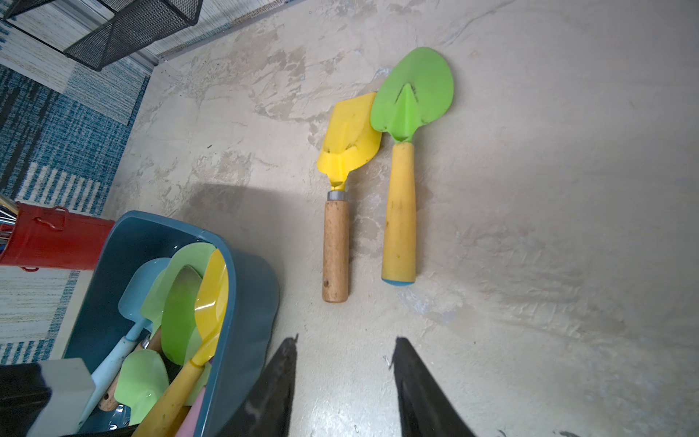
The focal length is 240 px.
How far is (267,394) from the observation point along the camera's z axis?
0.07 m

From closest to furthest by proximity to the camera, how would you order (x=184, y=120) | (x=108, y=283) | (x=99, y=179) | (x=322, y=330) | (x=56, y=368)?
(x=56, y=368) → (x=322, y=330) → (x=108, y=283) → (x=184, y=120) → (x=99, y=179)

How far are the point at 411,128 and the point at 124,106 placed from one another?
733mm

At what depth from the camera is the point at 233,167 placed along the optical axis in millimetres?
335

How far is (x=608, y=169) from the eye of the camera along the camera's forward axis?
154mm

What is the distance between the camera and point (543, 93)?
180 mm

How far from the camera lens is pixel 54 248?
386 millimetres

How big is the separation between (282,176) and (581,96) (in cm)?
26.7

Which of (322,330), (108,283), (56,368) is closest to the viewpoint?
(56,368)

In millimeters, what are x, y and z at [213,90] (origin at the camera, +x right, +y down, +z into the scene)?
(-220, -197, 410)

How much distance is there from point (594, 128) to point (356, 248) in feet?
0.61

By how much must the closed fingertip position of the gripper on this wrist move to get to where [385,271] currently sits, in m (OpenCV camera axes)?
(0.029, -0.013, 0.086)

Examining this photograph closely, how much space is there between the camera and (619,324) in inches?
5.39

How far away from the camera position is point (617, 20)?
169 mm

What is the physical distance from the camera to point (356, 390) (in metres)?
0.19

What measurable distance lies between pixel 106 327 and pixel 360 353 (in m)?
0.33

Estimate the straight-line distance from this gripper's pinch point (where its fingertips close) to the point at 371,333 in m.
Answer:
0.11

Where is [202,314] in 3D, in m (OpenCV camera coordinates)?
(-0.150, 0.095, 0.256)

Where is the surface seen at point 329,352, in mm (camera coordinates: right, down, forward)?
(-14, 108, 210)

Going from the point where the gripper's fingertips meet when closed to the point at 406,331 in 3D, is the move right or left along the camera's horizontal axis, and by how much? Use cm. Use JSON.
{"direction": "right", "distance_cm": 4.6}

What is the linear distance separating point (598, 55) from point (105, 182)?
2.776ft

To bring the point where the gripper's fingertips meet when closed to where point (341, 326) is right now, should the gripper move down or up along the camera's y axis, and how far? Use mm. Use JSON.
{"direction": "down", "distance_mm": 37}

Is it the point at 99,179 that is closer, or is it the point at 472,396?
the point at 472,396

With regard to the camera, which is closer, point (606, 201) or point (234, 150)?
point (606, 201)

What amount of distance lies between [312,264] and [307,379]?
0.09 m

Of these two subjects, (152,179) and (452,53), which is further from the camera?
(152,179)

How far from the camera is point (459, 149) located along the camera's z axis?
20.0 cm
